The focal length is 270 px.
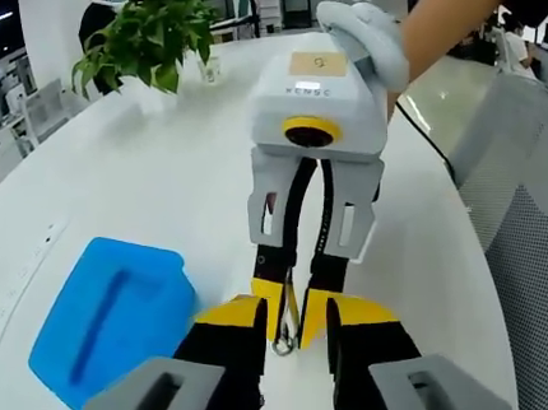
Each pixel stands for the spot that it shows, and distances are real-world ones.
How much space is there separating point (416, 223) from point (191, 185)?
0.297m

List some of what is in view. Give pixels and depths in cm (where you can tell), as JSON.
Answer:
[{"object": "tweezers", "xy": [286, 330]}, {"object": "potted plant", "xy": [148, 36], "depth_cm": 42.9}]

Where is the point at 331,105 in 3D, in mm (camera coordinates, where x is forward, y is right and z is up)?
(102, 23, 40)

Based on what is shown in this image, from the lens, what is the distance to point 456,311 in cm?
18.2

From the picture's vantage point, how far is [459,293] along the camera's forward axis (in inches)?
7.58

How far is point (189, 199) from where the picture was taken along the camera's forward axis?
0.350 m

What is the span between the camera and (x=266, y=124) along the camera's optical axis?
12.0cm

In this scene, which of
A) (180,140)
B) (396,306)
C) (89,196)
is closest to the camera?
(396,306)

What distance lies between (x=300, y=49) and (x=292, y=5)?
615.7 centimetres

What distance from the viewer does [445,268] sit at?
0.710ft

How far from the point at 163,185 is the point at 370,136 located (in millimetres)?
338

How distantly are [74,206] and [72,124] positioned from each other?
662 mm

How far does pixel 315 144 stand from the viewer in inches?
4.94

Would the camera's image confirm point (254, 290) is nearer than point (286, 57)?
No

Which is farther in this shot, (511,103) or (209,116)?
(209,116)

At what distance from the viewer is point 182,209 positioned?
0.336m

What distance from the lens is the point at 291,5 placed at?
4618mm

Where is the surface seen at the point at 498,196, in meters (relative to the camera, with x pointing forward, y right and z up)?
(0.257, 0.287, 0.002)
